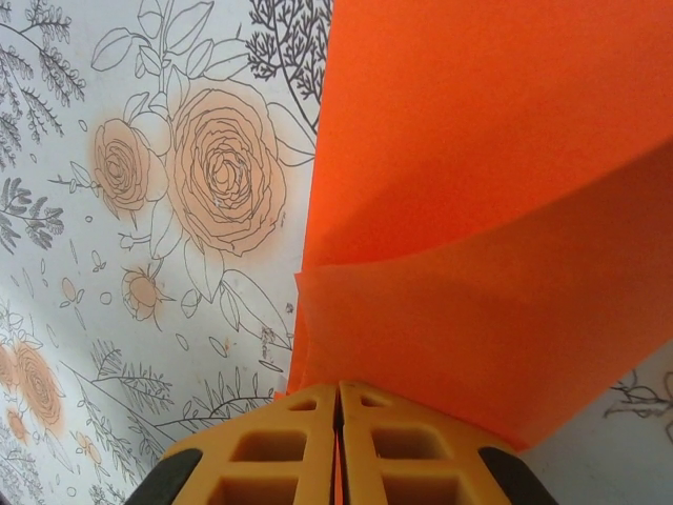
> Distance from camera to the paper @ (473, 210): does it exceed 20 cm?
no
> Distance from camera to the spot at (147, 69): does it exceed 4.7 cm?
yes
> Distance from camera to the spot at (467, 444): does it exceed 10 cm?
no
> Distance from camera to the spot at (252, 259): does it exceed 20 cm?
no
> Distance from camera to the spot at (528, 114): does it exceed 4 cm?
yes
